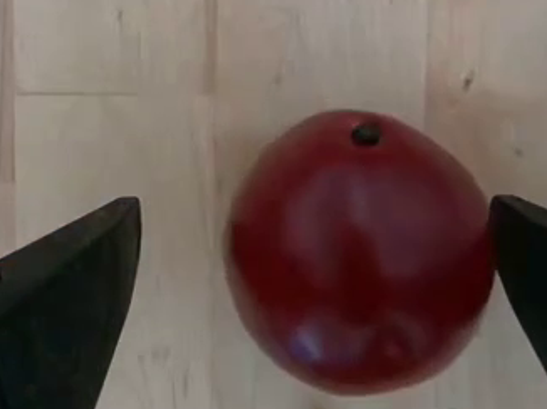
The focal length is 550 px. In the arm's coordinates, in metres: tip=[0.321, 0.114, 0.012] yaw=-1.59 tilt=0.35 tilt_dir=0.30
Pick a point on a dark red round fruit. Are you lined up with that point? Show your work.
Dark red round fruit: at (359, 252)
Going straight down, the gripper lands at: (313, 218)
Gap right in the picture ≈ 0.008 m
Gap up in the picture ≈ -0.001 m
Picture right, in the arm's axes = (cos(yaw), sin(yaw)) = (cos(-1.59), sin(-1.59)) = (-0.019, -1.000)
Picture up, in the arm's axes = (-sin(yaw), cos(yaw)) = (1.000, -0.019)
Move = gap right · picture right + gap up · picture up = 0.008 · (-0.019, -1.000) + (-0.001) · (1.000, -0.019) = (-0.001, -0.008) m
New position = tip + move = (0.321, 0.114) + (-0.001, -0.008) = (0.320, 0.106) m
Distance to move = √((-0.001)² + (-0.008)²) = 0.008 m
Lined up (within 0.02 m)? 0.008 < 0.02, so yes
